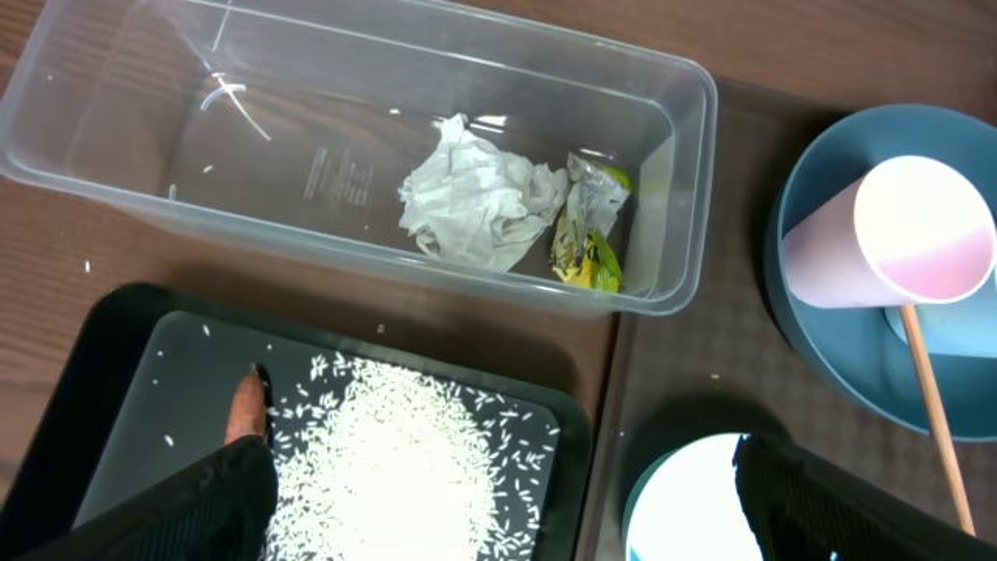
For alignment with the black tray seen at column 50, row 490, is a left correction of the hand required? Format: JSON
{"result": true}

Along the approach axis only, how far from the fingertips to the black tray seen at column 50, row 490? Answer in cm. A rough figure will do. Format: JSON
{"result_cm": 11}

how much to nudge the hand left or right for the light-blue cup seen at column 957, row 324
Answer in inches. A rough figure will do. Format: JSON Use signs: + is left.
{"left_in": -10}

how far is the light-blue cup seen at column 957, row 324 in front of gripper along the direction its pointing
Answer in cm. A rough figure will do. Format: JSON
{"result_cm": 17}

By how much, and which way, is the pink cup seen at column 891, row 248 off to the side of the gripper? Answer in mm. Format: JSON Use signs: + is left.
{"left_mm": -211}

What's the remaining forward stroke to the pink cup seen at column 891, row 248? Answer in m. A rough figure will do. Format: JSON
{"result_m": 0.18}

